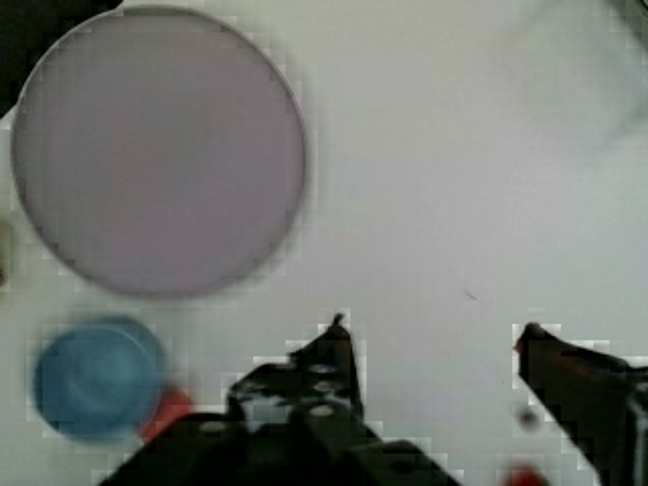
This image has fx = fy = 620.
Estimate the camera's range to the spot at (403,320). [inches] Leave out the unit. 21.0
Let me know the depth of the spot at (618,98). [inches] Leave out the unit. 21.4
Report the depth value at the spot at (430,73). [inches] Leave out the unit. 21.3
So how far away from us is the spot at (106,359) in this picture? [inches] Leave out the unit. 20.5
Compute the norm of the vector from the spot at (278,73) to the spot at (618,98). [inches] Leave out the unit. 11.6
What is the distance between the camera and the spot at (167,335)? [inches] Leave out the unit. 20.8
